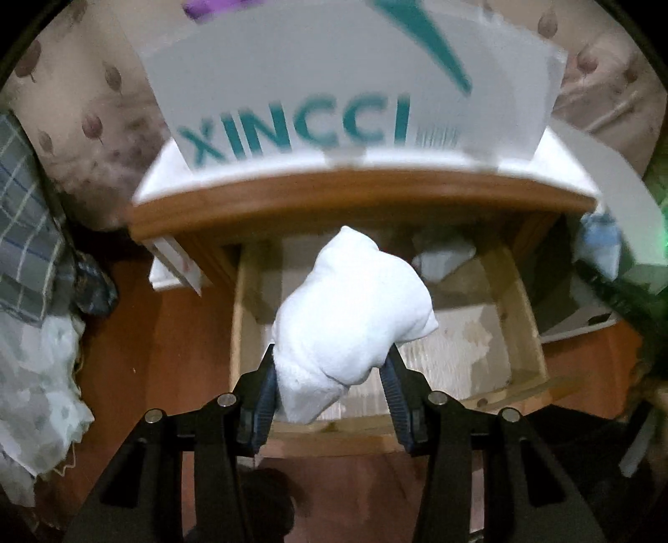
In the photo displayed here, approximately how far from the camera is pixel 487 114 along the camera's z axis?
127 mm

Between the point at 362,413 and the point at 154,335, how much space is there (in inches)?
26.20

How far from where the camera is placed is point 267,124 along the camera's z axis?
0.144 meters

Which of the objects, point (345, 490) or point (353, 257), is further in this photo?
point (345, 490)

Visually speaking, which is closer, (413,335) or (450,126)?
(413,335)

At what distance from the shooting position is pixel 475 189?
160 millimetres

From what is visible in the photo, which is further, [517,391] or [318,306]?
[517,391]

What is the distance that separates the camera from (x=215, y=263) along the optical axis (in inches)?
10.95

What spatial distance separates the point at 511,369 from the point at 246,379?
1.152 feet

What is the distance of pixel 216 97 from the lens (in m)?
0.120

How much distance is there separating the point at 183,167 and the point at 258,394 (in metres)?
0.202

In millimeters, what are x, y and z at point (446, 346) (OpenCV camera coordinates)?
(153, 83, 315)

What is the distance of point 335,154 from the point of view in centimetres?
16.4

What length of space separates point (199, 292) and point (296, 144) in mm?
310

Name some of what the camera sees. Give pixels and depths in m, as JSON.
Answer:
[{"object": "bunched white garment", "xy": [353, 317], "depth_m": 0.103}, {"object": "open wooden drawer", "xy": [523, 329], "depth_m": 0.259}]

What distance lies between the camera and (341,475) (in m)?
0.447

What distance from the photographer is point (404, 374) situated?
90 millimetres

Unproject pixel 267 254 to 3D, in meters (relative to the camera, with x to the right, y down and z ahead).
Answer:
(-0.104, -0.047, 0.396)
